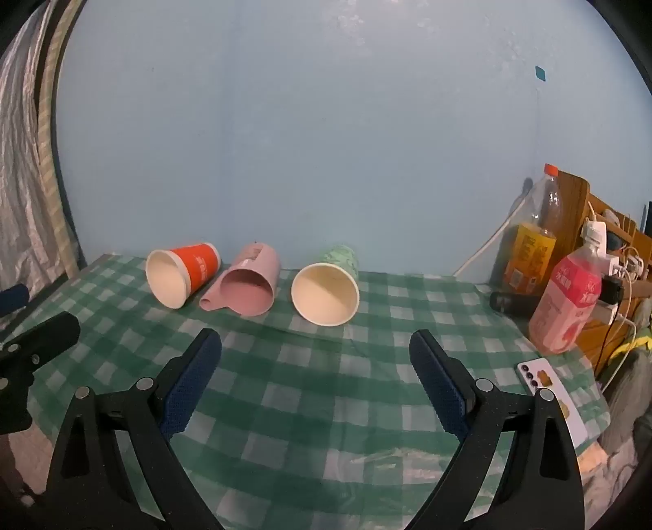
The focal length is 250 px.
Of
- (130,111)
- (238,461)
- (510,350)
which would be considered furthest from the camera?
(130,111)

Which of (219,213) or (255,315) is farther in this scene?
(219,213)

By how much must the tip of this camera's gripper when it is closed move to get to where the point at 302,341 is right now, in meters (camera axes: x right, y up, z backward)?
(-0.019, -0.056, -0.168)

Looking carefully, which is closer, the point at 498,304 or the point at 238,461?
the point at 238,461

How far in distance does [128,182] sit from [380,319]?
53.9 centimetres

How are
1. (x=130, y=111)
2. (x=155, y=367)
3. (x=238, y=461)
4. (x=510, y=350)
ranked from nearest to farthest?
(x=238, y=461) < (x=155, y=367) < (x=510, y=350) < (x=130, y=111)

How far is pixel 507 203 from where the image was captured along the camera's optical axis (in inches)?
14.37

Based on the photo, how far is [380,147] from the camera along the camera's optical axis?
35.2 centimetres

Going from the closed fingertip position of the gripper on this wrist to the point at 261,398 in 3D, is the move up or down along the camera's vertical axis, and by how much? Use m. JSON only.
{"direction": "down", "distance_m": 0.094}

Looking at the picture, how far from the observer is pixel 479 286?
0.418 m

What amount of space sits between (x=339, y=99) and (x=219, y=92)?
196 millimetres

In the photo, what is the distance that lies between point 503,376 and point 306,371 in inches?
9.91

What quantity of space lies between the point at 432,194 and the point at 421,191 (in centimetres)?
2.2

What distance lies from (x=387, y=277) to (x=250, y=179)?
0.954 ft

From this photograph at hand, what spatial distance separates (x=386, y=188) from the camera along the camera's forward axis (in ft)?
1.251

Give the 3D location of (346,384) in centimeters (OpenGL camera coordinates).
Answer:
(3.1, -12.5, -24.3)

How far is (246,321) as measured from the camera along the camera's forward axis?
0.322m

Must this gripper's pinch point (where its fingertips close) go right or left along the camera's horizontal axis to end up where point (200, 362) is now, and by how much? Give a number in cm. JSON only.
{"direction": "left", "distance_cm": 4.4}

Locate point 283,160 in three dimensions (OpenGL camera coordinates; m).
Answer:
(-0.053, 0.166, -0.372)

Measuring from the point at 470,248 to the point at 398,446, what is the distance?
0.377 metres

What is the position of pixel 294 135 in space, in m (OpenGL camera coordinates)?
(-0.034, 0.201, -0.352)

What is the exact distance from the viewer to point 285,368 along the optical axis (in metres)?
0.258

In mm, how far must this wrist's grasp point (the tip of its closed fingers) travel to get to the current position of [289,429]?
130

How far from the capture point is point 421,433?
7.24 inches

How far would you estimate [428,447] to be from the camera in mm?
169

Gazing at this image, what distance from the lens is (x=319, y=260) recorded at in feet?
1.057

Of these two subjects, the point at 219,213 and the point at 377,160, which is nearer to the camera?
the point at 377,160
